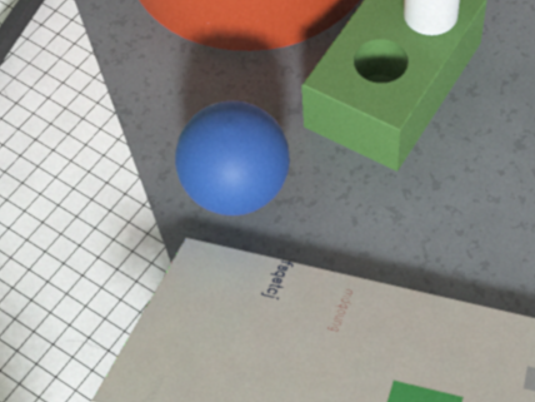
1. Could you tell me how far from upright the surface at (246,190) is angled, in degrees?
20
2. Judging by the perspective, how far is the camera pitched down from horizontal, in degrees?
59
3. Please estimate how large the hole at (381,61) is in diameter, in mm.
21
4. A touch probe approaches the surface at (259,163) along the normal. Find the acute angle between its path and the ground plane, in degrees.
41
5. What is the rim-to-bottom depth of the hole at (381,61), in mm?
23
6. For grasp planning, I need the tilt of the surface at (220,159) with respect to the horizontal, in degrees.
35
